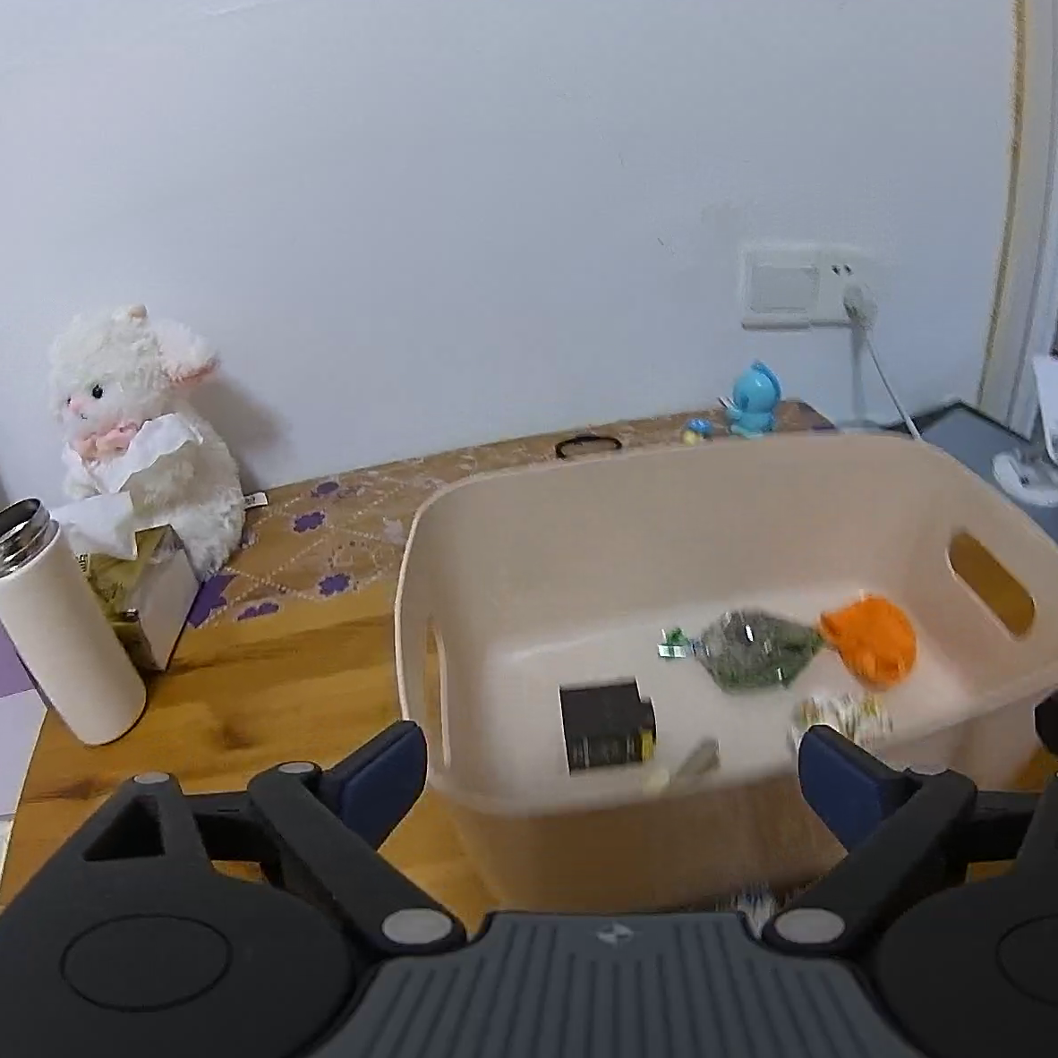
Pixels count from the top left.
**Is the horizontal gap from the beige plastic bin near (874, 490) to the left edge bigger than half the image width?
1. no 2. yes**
2

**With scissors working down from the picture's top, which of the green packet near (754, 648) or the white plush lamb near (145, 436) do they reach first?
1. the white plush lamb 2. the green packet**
1

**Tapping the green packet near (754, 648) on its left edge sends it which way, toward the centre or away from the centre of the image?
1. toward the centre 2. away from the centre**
2

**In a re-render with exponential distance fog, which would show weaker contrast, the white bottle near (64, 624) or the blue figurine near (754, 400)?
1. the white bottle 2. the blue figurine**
2

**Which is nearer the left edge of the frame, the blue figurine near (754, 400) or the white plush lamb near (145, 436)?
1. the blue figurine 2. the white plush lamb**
2

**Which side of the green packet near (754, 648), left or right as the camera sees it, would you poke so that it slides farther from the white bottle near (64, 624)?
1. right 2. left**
2

